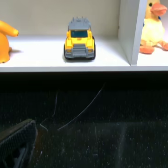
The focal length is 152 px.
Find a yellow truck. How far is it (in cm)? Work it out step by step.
Position in the image: (80, 39)
Endpoints: (66, 38), (94, 38)
Apparent span = 94 - 66 = 28 px
Real span ≈ 5.2 cm
Distance from the camera = focal length × real span / apparent span = 152 × 5.2 / 28 = 28.2 cm
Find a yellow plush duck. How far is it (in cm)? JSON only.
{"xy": [154, 28], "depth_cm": 33.6}
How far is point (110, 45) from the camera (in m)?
0.378
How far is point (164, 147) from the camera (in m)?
0.257
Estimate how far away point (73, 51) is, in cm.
28.3
